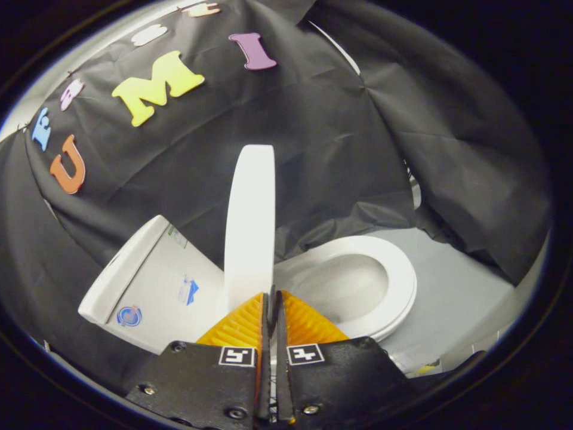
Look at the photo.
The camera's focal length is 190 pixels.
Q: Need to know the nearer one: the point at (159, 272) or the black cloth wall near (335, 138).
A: The nearer one is the point at (159, 272).
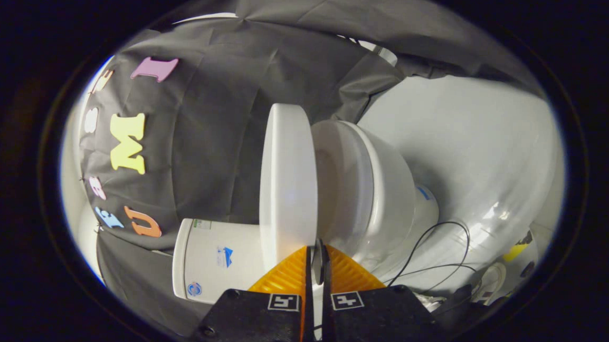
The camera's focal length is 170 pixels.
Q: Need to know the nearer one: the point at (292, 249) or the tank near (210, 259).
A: The nearer one is the point at (292, 249).
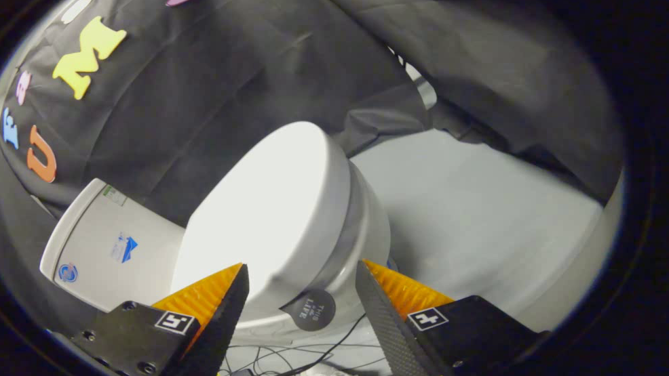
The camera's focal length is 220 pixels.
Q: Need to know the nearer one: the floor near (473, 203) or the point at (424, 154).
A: The nearer one is the floor near (473, 203).
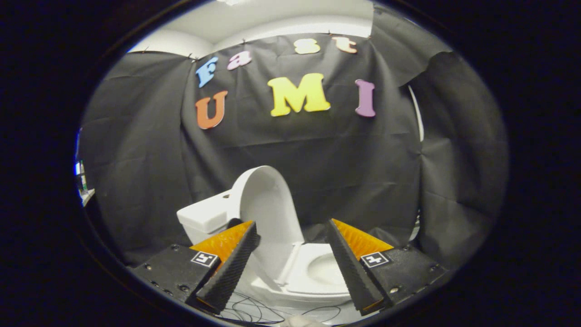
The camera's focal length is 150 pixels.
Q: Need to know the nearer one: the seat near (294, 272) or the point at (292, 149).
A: The nearer one is the seat near (294, 272).
